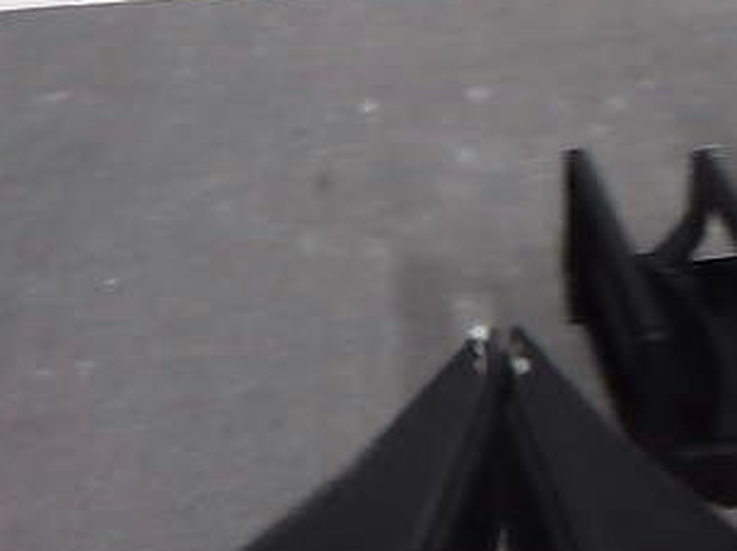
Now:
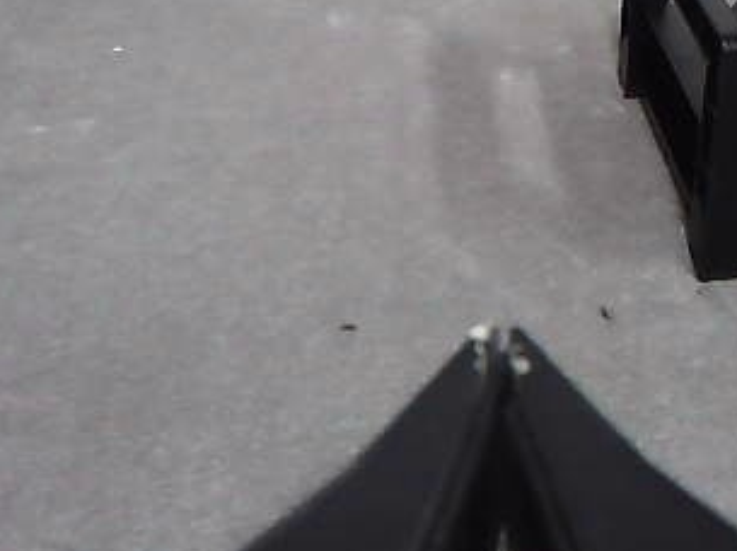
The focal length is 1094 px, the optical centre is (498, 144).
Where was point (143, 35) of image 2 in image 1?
[134, 264]
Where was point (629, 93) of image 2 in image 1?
[575, 320]
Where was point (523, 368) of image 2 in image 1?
on the gripper
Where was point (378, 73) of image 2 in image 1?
[349, 302]
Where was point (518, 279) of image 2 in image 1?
hidden
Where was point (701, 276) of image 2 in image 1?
hidden
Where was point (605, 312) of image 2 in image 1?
out of view
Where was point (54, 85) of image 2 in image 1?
[55, 324]
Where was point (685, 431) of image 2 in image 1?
out of view
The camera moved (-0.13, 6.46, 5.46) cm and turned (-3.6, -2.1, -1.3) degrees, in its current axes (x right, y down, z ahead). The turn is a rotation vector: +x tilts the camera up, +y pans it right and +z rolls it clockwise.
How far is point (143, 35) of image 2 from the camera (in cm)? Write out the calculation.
In image 1: (134, 264)
Lens distortion: small
Corrected for the turn = (134, 264) rotated by (3.6, 2.1, 1.3) degrees = (178, 186)
Shift in y = 186 - 35 = 151 px
Pixels from centre = 186 - 144 = 42 px
Depth = (focal length · move down - pixels from centre · move ahead) / shift = (1094 · 6.46 - 42 · 5.46) / 151 = (7067.24 - 229.32) / 151 = 6837.92 / 151 = 45.3 cm
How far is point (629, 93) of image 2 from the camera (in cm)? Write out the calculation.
In image 1: (575, 320)
Lens distortion: small
Corrected for the turn = (575, 320) rotated by (3.6, 2.1, 1.3) degrees = (611, 253)
Shift in y = 253 - 93 = 160 px
Pixels from centre = 253 - 144 = 109 px
Depth = (focal length · move down - pixels from centre · move ahead) / shift = (1094 · 6.46 - 109 · 5.46) / 160 = (7067.24 - 595.14) / 160 = 6472.1 / 160 = 40.5 cm
